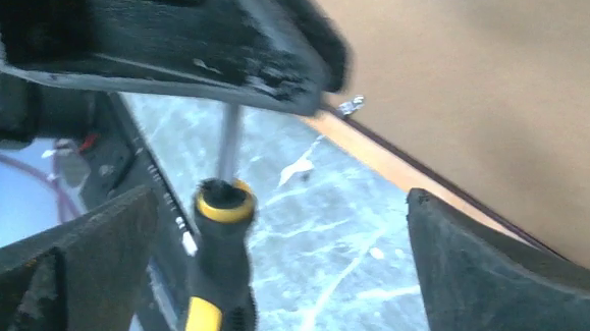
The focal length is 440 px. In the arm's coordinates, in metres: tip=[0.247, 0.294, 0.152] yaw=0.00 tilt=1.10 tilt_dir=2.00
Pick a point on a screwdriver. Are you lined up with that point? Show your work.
Screwdriver: at (218, 321)
Going straight down, the gripper lands at: (280, 197)
Offset right in the image ≈ -0.022 m
Offset up in the image ≈ -0.044 m
Image right, in the arm's axes = (cos(yaw), sin(yaw)) = (cos(0.00), sin(0.00)) = (1.000, 0.000)
Image up, in the arm's axes = (-sin(yaw), cos(yaw)) = (0.000, 1.000)
Move = offset right · image right + offset up · image up = -0.022 · (1.000, 0.000) + (-0.044) · (0.000, 1.000) = (-0.022, -0.044) m
New position = tip + move = (0.247, 0.294) + (-0.022, -0.044) = (0.225, 0.250) m
Distance to move = √((-0.022)² + (-0.044)²) = 0.049 m
Lined up (within 0.02 m)? 0.049 ≥ 0.02, so no
